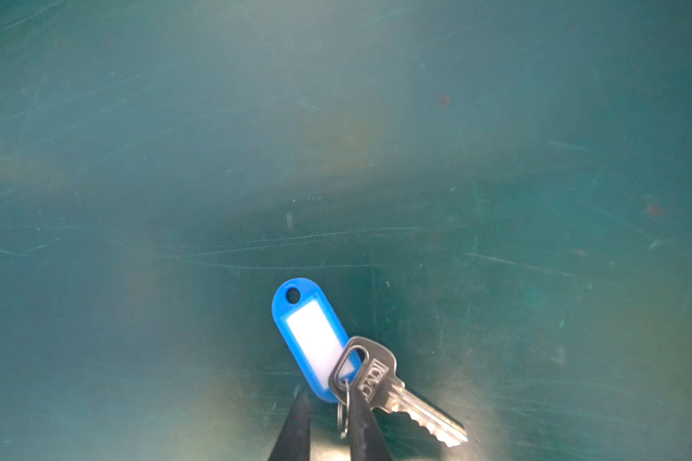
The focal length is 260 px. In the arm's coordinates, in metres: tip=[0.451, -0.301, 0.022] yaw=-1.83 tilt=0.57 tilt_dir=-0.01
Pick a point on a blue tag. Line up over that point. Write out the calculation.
Blue tag: at (315, 337)
Spot straight below the gripper: (326, 398)
Error right in the image ≈ -0.005 m
Error up in the image ≈ 0.022 m
Image right, in the arm's axes = (cos(yaw), sin(yaw)) = (cos(-1.83), sin(-1.83)) = (-0.256, -0.967)
Image up, in the arm's axes = (-sin(yaw), cos(yaw)) = (0.967, -0.256)
Move = error right × image right + error up × image up = -0.005 × (-0.256, -0.967) + 0.022 × (0.967, -0.256) = (0.023, -0.001) m
New position = tip + move = (0.451, -0.301) + (0.023, -0.001) = (0.474, -0.302) m
Length of the move = √(0.023² + (-0.001)²) = 0.023 m
Lined up to begin with (within 0.02 m)? 0.023 ≥ 0.02, so no
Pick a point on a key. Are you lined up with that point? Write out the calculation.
Key: at (385, 392)
Spot straight below the gripper: (326, 398)
Error right in the image ≈ 0.022 m
Error up in the image ≈ 0.004 m
Image right, in the arm's axes = (cos(yaw), sin(yaw)) = (cos(-1.83), sin(-1.83)) = (-0.256, -0.967)
Image up, in the arm's axes = (-sin(yaw), cos(yaw)) = (0.967, -0.256)
Move = error right × image right + error up × image up = 0.022 × (-0.256, -0.967) + 0.004 × (0.967, -0.256) = (-0.002, -0.022) m
New position = tip + move = (0.451, -0.301) + (-0.002, -0.022) = (0.449, -0.323) m
Length of the move = √((-0.002)² + (-0.022)²) = 0.022 m
Lined up (within 0.02 m)? 0.022 ≥ 0.02, so no
